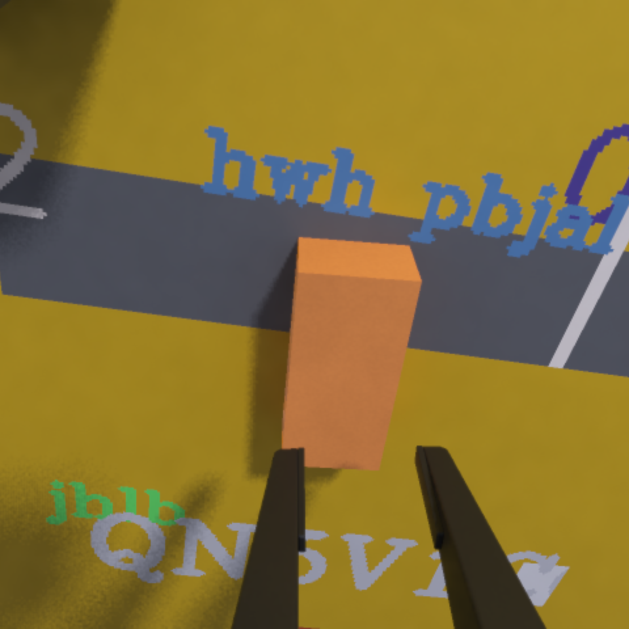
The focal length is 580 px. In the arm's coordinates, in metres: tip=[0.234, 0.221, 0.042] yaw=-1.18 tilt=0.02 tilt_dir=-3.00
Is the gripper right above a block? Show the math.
Block: pixel (346, 349)
Where the gripper would land: (352, 386)
Gap right in the picture ~ -0.002 m
Gap up in the picture ~ 0.009 m
Picture right, in the arm's axes = (cos(yaw), sin(yaw)) = (cos(-1.18), sin(-1.18)) = (0.381, -0.925)
Picture up, in the arm's axes = (-sin(yaw), cos(yaw)) = (0.925, 0.381)
Move = gap right * picture right + gap up * picture up = -0.002 * (0.381, -0.925) + 0.009 * (0.925, 0.381) = (0.008, 0.005) m
Goal = tip + move = (0.234, 0.221) + (0.008, 0.005) = (0.242, 0.226) m
Distance to move = sqrt(0.008**2 + 0.005**2) = 0.009 m
Lined up (within 0.02 m)? 0.009 < 0.02, so yes
